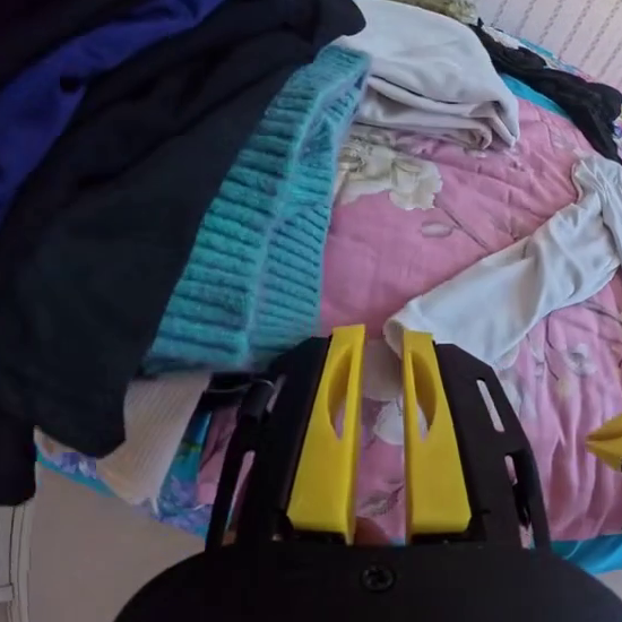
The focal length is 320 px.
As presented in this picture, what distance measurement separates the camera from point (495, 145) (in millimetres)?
363

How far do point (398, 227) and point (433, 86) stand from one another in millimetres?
189

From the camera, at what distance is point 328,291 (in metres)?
0.238

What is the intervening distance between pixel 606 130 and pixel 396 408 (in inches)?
35.17

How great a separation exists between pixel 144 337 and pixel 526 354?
0.855ft

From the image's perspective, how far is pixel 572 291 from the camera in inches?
9.52

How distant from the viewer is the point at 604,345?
0.230m

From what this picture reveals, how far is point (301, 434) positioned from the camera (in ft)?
0.257

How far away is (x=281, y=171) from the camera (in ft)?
0.413

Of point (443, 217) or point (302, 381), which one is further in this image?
point (443, 217)

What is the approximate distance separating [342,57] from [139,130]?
5.48 inches

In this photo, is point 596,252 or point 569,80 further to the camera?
point 569,80

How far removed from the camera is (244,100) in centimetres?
11.4

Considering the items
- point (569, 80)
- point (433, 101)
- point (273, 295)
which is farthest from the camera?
point (569, 80)

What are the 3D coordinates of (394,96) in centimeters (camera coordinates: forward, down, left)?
(30.7, -24.5, -8.1)

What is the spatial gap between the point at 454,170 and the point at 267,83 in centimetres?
29.7

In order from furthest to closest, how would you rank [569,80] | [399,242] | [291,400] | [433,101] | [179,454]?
[569,80]
[433,101]
[399,242]
[179,454]
[291,400]

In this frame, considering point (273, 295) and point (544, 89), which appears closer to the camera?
point (273, 295)

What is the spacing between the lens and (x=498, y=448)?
0.212ft

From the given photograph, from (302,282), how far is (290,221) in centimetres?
3.7

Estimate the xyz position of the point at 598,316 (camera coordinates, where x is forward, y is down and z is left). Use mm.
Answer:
(241, 2, -298)

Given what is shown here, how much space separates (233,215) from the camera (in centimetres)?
12.5

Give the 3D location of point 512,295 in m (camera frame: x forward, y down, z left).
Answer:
(0.238, -0.015, -0.174)
